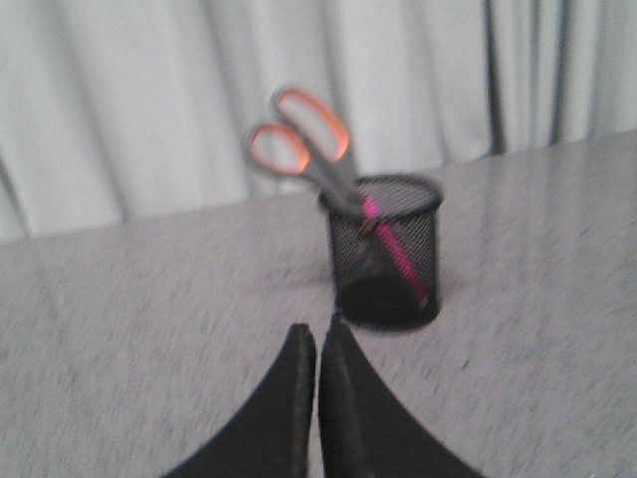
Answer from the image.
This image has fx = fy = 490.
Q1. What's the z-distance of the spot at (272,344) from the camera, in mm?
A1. 354 mm

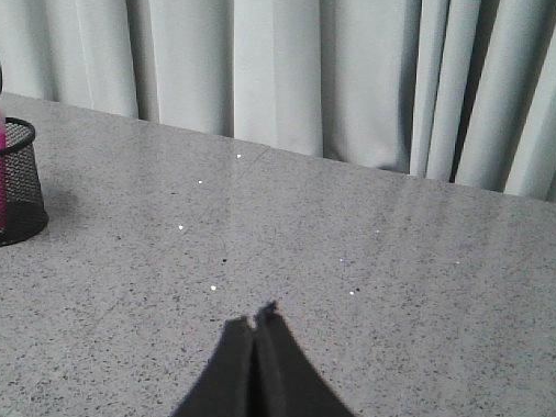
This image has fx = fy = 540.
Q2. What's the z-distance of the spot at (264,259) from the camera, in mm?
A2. 506 mm

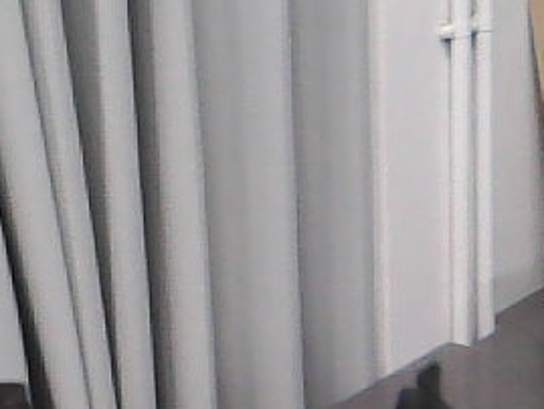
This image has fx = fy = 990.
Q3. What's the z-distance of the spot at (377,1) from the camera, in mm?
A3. 1016 mm

